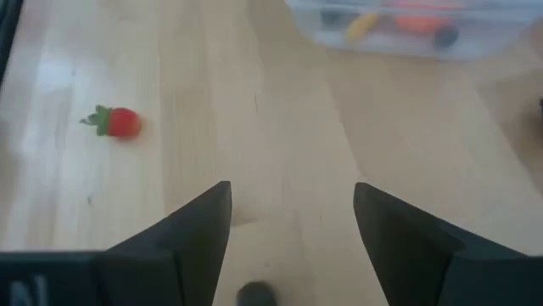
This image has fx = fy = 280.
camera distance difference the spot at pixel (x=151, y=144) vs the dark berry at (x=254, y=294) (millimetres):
76
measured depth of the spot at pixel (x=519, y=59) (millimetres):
203
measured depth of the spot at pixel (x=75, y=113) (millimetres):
296
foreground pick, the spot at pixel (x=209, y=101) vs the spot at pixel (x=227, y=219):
spot at pixel (x=227, y=219)
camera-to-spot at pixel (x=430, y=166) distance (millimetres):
183
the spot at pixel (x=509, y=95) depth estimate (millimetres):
193
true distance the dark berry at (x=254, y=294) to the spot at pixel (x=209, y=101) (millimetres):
166
